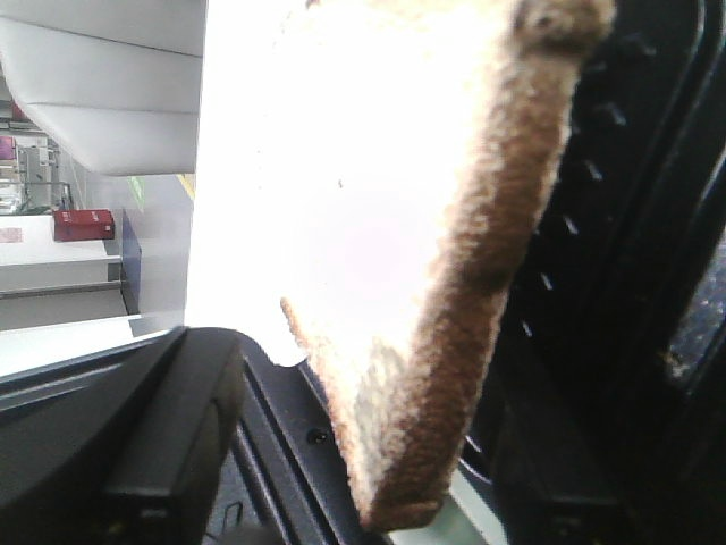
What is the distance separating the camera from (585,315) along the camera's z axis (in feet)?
0.374

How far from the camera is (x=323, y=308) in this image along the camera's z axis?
0.123 m

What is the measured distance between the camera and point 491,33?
71 mm

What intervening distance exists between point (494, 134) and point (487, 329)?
1.12 inches

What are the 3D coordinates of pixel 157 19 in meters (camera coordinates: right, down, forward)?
(-0.408, -0.448, 1.107)

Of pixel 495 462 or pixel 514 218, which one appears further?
pixel 495 462

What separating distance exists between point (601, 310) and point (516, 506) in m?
0.044

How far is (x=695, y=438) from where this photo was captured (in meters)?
0.099

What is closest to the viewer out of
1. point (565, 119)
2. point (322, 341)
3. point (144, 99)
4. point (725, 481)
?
point (565, 119)

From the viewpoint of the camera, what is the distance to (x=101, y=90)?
113.6cm

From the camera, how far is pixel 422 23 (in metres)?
0.087

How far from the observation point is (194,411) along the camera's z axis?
8.8 centimetres

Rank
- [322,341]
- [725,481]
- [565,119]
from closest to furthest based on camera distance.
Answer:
[565,119], [725,481], [322,341]

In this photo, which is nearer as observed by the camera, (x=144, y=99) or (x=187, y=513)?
(x=187, y=513)

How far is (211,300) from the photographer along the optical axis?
531mm

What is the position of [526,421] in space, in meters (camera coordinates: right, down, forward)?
(0.026, 0.027, 0.088)

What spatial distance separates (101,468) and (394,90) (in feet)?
0.241

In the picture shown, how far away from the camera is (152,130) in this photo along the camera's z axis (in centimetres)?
118.0

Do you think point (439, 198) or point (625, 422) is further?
point (625, 422)

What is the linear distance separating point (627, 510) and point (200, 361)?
0.071 metres

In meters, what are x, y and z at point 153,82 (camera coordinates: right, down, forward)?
(-0.440, -0.345, 1.173)

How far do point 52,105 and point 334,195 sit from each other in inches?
46.92
